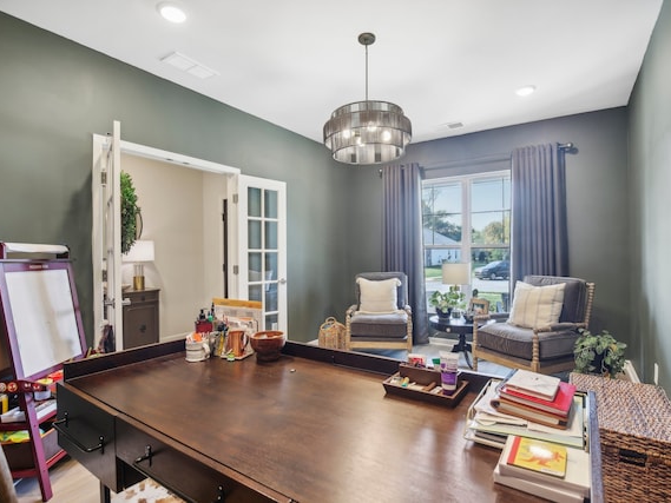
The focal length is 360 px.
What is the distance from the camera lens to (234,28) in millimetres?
2528

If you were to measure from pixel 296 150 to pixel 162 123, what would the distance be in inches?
69.1

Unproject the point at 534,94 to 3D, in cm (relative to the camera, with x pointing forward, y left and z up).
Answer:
(344, -194, 152)

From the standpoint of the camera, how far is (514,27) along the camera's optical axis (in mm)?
2432

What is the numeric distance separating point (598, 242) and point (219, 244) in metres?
4.92

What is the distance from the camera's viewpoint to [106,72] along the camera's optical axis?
2.90 meters

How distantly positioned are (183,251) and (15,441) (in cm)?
365

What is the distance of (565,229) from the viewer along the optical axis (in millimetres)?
3913

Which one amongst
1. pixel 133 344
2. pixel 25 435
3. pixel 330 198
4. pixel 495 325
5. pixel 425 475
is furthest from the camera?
pixel 330 198

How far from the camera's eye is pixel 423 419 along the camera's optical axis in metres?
1.07

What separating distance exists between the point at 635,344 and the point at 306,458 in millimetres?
3822

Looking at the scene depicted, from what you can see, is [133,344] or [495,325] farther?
[133,344]

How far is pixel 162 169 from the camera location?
5224mm

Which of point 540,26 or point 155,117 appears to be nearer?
point 540,26

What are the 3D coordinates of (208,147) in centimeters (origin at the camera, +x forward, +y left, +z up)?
(364, 124, 102)

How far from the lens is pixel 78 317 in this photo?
2.49 m

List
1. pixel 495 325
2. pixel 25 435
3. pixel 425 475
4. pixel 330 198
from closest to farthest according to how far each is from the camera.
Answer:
pixel 425 475 < pixel 25 435 < pixel 495 325 < pixel 330 198

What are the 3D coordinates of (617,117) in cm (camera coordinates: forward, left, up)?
(366, -294, 140)

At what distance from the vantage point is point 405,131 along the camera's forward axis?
2.23 meters

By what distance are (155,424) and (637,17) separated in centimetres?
341

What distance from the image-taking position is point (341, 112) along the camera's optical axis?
2198mm

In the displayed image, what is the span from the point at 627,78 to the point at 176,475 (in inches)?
165

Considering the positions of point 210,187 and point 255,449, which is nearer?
point 255,449
